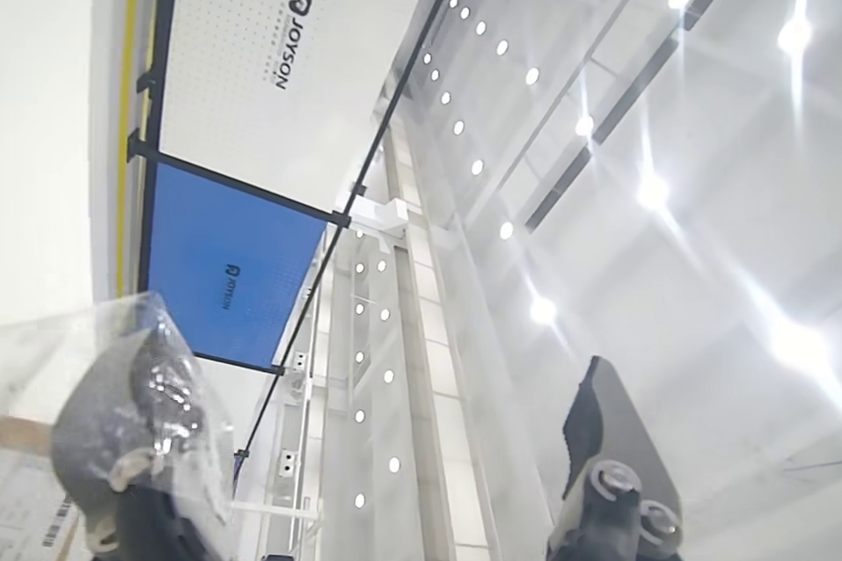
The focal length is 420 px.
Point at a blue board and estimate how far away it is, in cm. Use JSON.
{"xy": [231, 255], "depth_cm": 259.3}
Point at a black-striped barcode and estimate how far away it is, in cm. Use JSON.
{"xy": [55, 528], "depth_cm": 22.0}
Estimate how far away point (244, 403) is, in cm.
363.5
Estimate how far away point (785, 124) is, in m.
3.35
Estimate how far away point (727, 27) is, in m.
3.69
